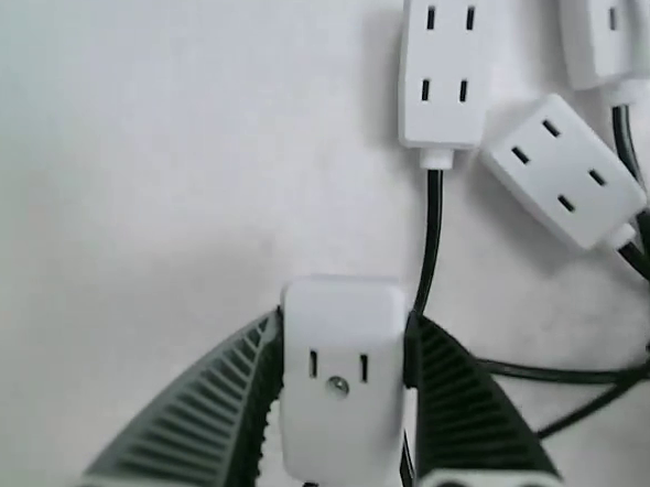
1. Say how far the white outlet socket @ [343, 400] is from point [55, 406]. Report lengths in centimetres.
14.1 centimetres
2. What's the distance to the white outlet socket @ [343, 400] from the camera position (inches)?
4.9 inches
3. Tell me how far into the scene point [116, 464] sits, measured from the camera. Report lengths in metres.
0.079 metres
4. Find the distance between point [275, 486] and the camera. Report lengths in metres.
0.201 metres
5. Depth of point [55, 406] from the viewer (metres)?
0.203 metres
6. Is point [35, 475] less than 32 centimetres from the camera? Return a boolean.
true
